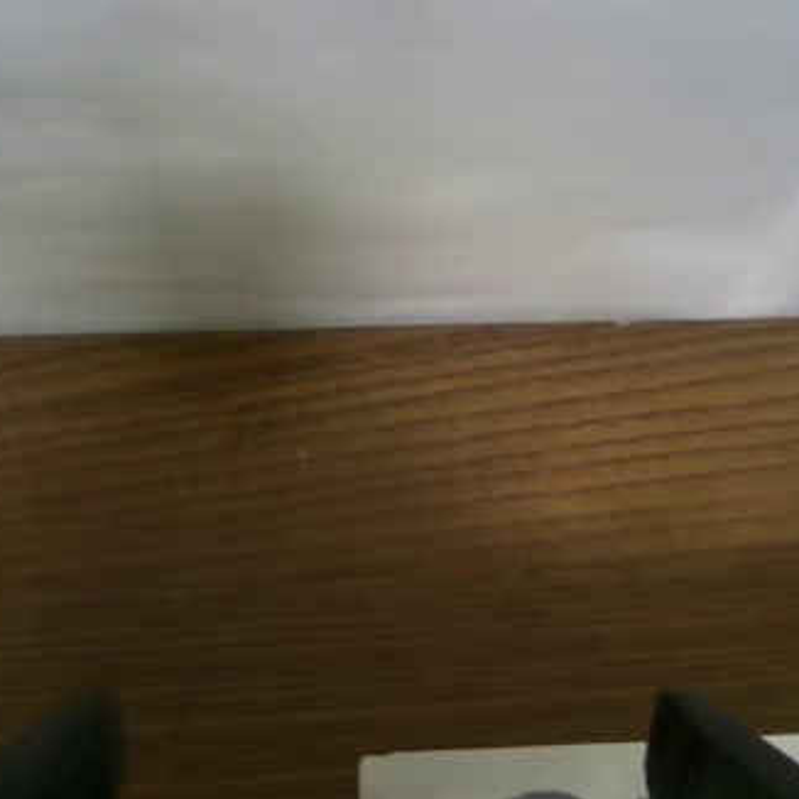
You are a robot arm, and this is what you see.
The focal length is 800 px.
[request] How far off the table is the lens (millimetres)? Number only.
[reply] 217
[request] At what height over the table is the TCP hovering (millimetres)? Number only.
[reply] 114
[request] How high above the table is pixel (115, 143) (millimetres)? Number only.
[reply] 75
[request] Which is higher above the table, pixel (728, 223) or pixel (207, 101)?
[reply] pixel (207, 101)
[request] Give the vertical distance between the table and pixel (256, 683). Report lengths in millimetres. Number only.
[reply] 0
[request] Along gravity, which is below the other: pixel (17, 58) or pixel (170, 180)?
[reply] pixel (170, 180)
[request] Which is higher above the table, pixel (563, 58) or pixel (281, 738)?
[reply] pixel (563, 58)
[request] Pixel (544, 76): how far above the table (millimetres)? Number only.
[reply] 93
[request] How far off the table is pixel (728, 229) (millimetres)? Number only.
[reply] 42
